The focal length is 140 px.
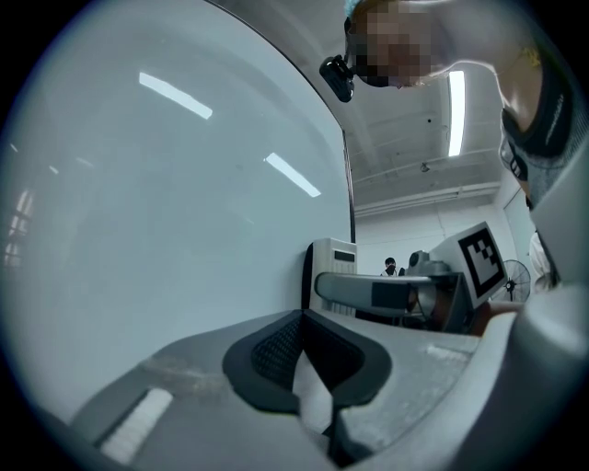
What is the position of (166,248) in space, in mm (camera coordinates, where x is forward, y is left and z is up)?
(83, 96, -8)

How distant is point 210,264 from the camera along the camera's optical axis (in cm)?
10.5

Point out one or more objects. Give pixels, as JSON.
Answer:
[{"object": "whiteboard", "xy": [166, 230]}, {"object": "eraser", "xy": [323, 257]}]

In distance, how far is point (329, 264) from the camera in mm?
145

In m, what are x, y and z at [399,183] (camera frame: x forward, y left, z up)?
(2.369, -2.193, 1.130)

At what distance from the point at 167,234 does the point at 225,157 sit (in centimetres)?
9.3

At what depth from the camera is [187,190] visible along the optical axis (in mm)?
98

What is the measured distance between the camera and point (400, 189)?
2.36m

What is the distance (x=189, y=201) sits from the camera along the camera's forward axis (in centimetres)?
9.9

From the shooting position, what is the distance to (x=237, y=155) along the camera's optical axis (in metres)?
0.13

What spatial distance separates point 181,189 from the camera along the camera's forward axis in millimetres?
94

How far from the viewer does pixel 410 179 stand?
221.7 cm
